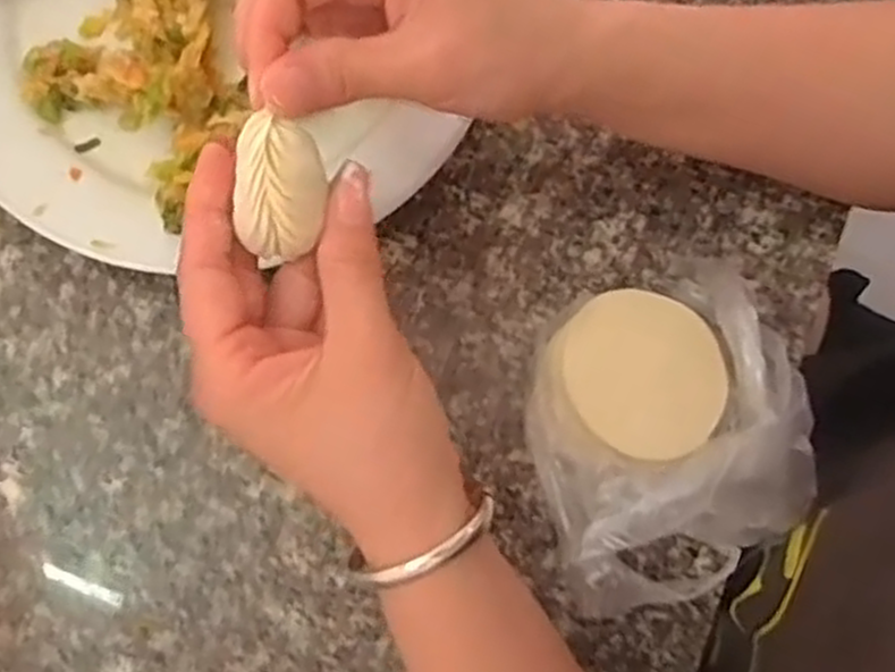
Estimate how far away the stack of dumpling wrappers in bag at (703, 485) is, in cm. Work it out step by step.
Endpoints: (587, 295), (672, 604)
True span ~ 12.5 cm
Span in pixels = sqrt((672 - 587)**2 + (604 - 295)**2) = 320 px
Focal length ~ 890 px
Depth = focal length * true span / span in pixels = 890 * 12.5 / 320 = 34.8 cm
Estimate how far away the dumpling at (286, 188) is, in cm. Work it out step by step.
Endpoints: (273, 113), (262, 267)
True span ~ 4.8 cm
Span in pixels = sqrt((273 - 262)**2 + (267 - 113)**2) = 154 px
Depth = focal length * true span / span in pixels = 890 * 4.8 / 154 = 27.7 cm
